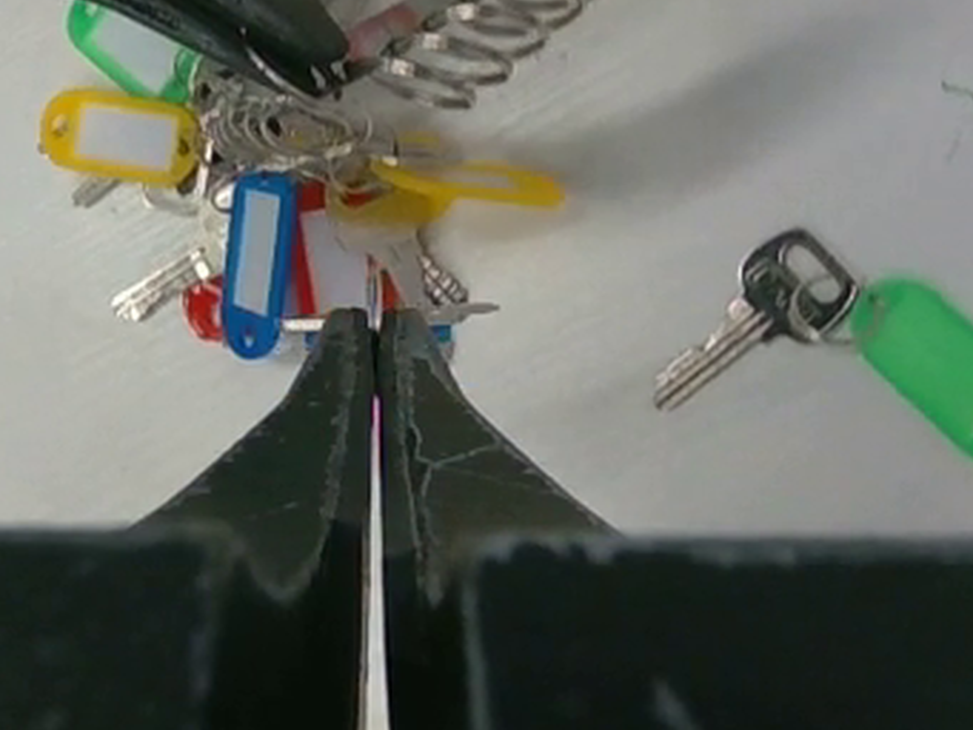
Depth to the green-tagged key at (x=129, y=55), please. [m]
0.301
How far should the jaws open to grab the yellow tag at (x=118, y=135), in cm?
2.2
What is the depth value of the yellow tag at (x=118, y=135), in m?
0.294
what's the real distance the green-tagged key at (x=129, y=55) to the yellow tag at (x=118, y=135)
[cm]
2.3
